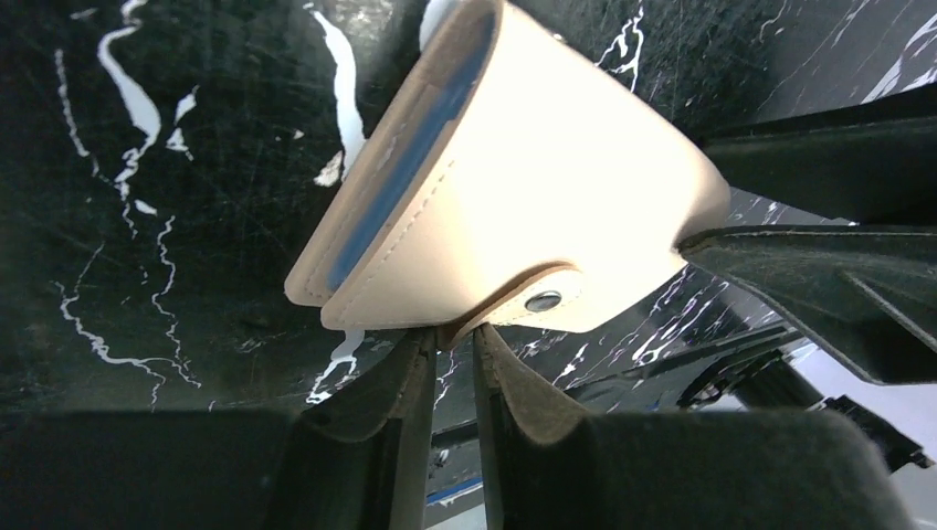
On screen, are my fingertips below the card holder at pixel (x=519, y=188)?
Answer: yes
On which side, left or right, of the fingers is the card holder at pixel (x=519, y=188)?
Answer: right
